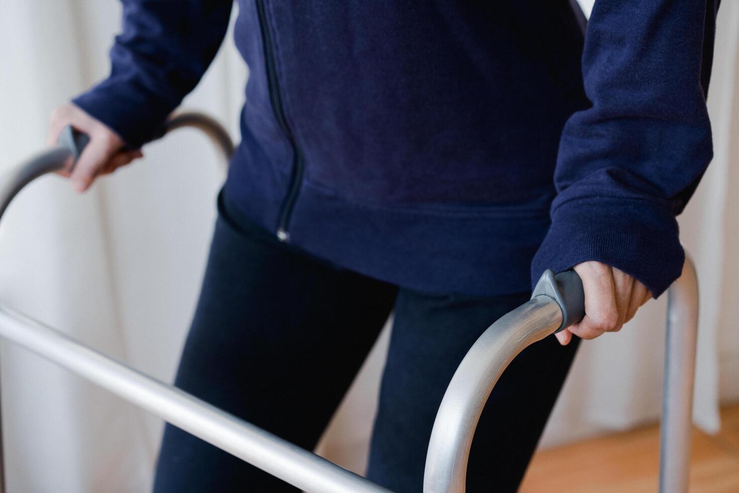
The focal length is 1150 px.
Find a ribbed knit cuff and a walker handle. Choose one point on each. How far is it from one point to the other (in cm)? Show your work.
Ribbed knit cuff: pixel (614, 239), depth ~ 93.0 cm
Walker handle: pixel (563, 295), depth ~ 91.9 cm
Difference in the image plane ~ 6.2 cm
Depth difference = 93.0 - 91.9 = 1.1 cm
Total distance = sqrt(difference in the image plane**2 + depth difference**2) = sqrt(6.2**2 + 1.1**2) = 6.3 cm
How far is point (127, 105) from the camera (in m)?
1.284
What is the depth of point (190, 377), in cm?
129.8
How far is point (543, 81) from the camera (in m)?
1.077
